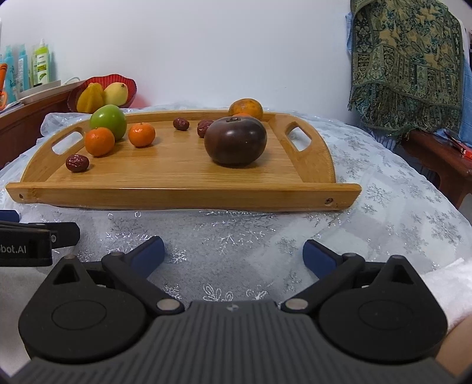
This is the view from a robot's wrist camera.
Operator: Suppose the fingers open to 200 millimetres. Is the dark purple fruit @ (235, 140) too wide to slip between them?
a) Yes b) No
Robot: b) No
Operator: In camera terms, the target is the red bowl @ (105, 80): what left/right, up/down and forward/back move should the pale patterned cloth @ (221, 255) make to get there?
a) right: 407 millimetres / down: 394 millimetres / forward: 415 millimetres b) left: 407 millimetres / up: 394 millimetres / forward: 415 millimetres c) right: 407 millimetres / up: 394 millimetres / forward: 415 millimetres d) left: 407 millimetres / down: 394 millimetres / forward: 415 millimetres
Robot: b) left: 407 millimetres / up: 394 millimetres / forward: 415 millimetres
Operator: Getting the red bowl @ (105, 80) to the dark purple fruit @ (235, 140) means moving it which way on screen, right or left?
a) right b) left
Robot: a) right
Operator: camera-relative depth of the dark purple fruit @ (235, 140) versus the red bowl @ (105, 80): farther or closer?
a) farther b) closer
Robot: b) closer
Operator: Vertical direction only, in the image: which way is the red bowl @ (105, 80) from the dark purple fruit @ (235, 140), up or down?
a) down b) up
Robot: b) up
